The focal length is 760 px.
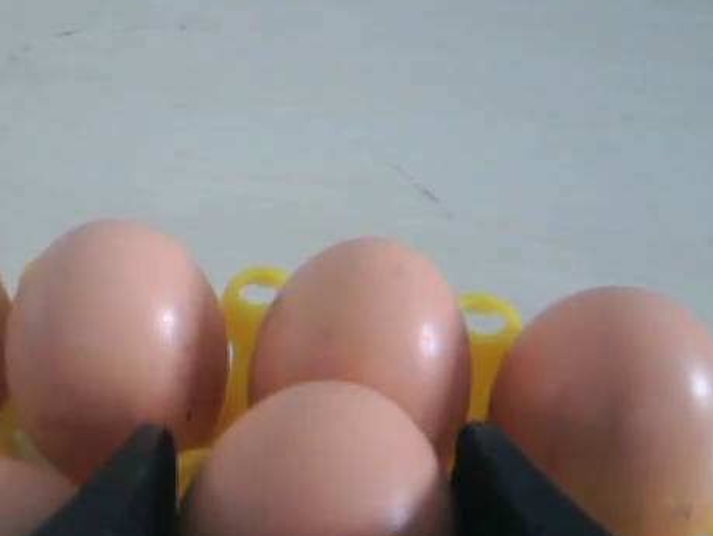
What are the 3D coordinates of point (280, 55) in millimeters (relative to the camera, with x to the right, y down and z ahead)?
(-33, -93, 334)

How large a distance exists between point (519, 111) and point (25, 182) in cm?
18.9

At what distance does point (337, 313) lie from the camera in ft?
0.420

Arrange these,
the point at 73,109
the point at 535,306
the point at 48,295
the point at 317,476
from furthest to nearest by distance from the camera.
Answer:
the point at 73,109 → the point at 535,306 → the point at 48,295 → the point at 317,476

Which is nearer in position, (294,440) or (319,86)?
(294,440)

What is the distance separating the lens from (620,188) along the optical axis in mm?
277

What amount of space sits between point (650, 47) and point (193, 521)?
322 mm

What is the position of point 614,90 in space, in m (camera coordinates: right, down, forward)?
(0.106, -0.073, 0.324)

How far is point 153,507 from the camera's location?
9.9 centimetres

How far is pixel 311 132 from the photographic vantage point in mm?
293

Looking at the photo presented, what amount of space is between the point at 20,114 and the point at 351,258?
21.2 cm

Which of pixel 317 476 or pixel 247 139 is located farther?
pixel 247 139

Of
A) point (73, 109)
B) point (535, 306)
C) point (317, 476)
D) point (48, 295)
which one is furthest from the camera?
point (73, 109)

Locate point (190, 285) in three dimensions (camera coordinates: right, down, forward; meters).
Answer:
(-0.031, 0.003, 0.139)

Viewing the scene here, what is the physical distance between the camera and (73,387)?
124 mm

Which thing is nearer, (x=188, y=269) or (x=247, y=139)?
(x=188, y=269)

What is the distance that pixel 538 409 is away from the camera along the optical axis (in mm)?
130

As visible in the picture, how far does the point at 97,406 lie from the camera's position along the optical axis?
12.5cm

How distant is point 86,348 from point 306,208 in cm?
14.3

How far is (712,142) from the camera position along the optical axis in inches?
11.83

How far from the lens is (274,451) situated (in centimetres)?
9.7

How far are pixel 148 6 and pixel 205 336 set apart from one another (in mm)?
269

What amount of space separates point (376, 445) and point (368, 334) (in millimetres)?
29
